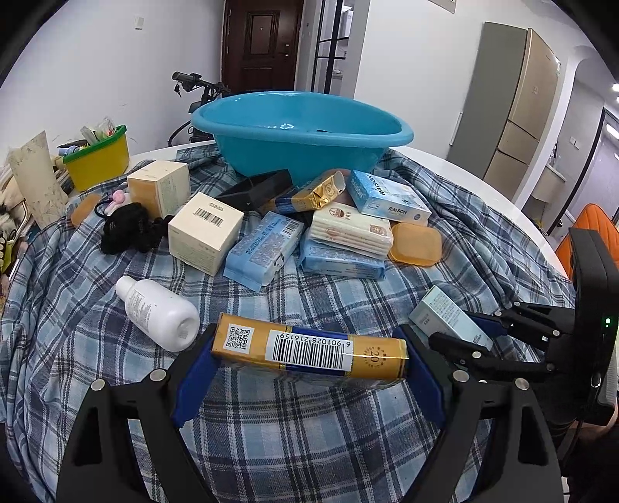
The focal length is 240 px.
The gold carton near column 310, row 350 and the spot at pixel column 404, row 115: how much farther off is the second one (m)? Answer: 1.271 metres.
What distance separates the spot at pixel column 445, row 322 from the camera (m)? Answer: 0.161 metres.
Check whether the distance from the camera to the spot at pixel column 391, row 287 exceeds 0.09 metres. Write 1 for yes and 0 for no. Answer: 1
